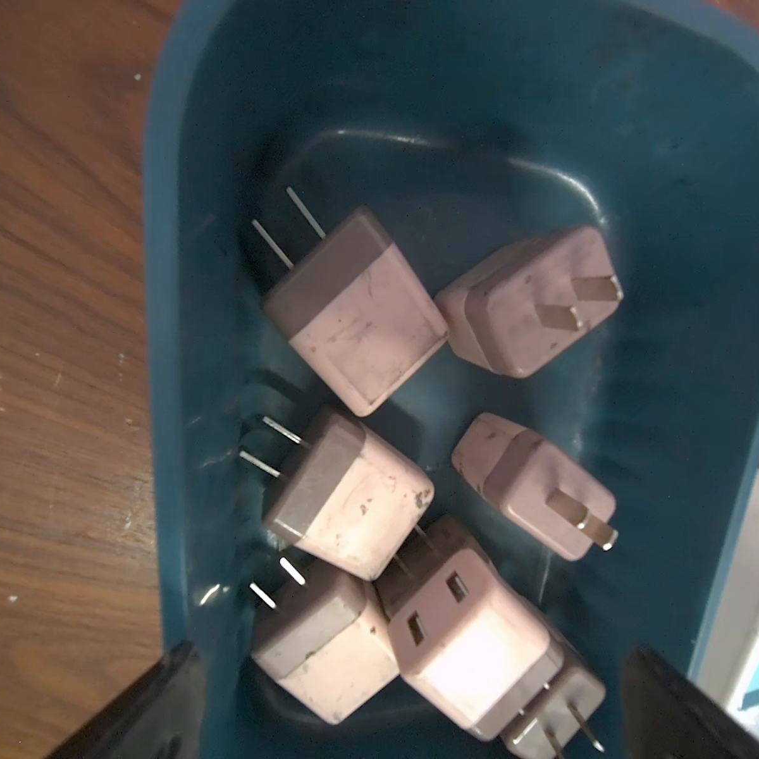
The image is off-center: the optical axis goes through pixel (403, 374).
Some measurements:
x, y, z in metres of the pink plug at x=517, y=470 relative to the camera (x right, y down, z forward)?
(0.035, 0.023, 0.131)
